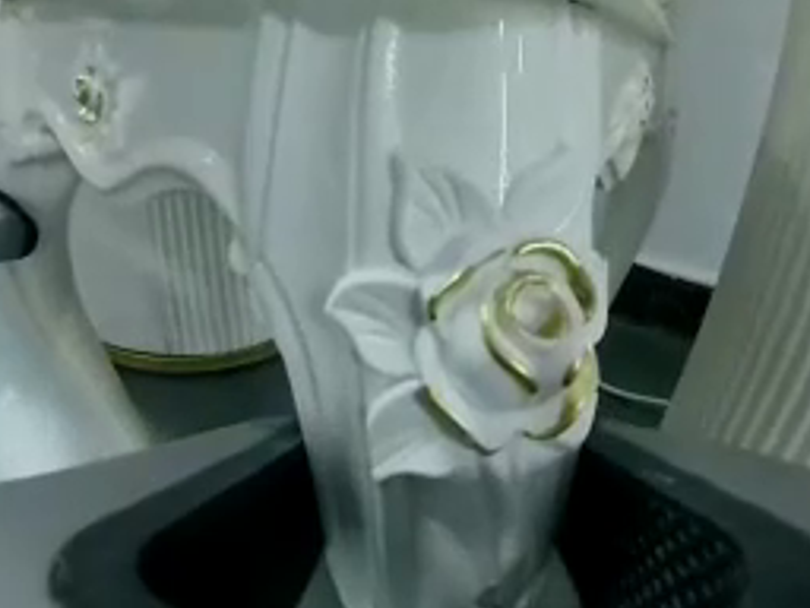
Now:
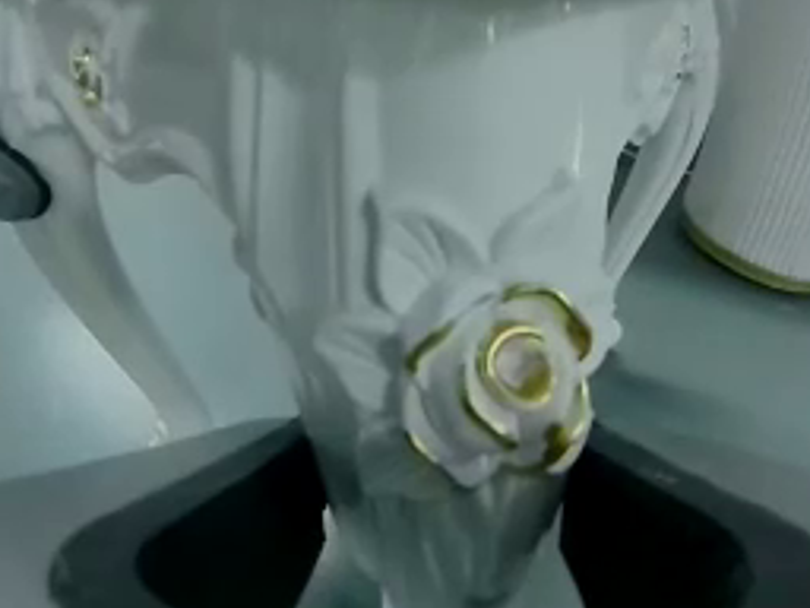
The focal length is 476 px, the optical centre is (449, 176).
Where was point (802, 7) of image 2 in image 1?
[743, 73]
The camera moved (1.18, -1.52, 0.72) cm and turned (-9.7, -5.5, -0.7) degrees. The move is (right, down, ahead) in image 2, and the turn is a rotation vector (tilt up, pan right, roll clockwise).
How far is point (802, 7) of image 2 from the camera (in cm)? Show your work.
Same point in image 1: (743, 73)
Lens distortion: too large to triangulate
Estimated depth ~ 44.9 cm
